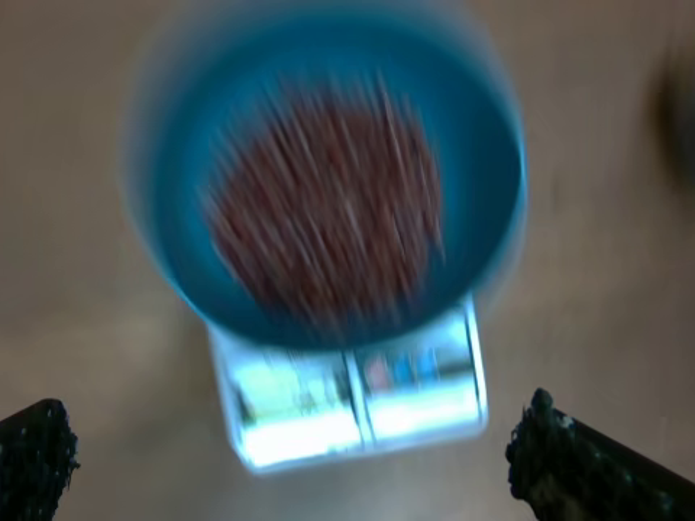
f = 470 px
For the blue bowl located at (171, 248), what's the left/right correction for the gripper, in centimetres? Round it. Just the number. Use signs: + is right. -6
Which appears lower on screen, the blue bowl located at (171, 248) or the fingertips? the fingertips
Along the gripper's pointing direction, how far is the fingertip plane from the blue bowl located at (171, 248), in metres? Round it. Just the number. 0.11
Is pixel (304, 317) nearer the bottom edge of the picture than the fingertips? no
